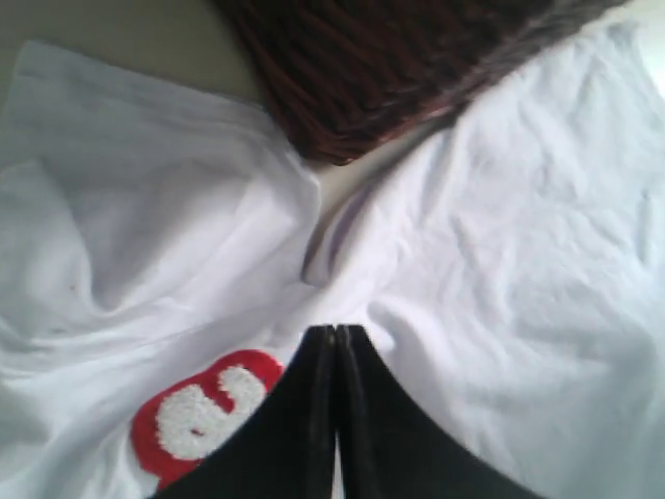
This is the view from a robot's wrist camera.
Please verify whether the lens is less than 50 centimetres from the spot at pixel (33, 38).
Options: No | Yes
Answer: Yes
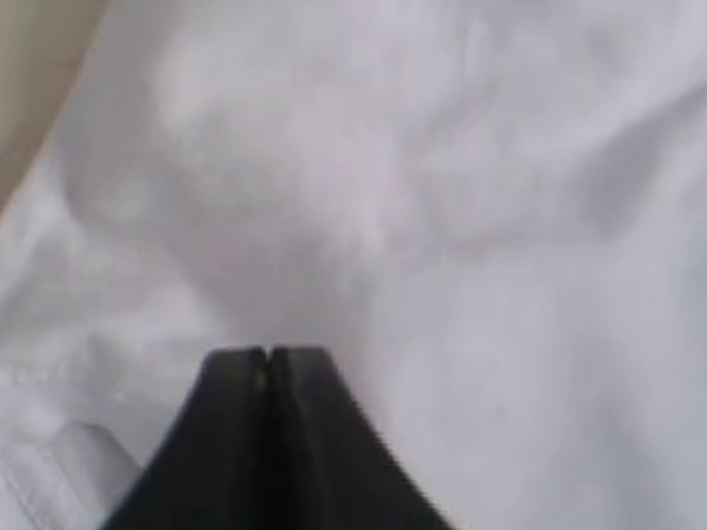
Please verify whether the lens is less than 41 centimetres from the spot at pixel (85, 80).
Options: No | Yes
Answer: Yes
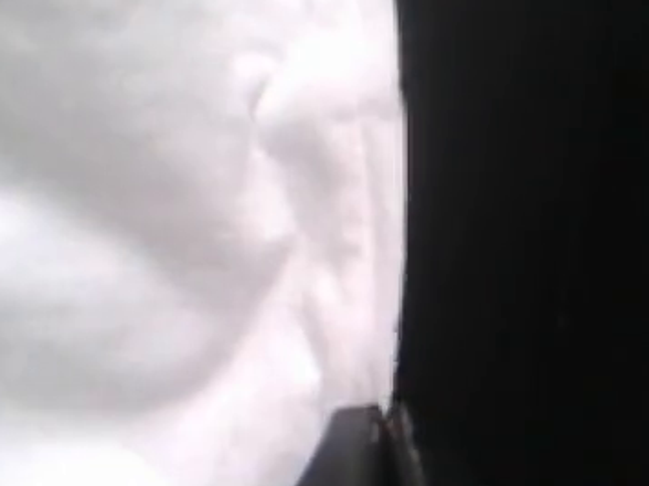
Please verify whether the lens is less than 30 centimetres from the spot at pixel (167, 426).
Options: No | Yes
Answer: Yes
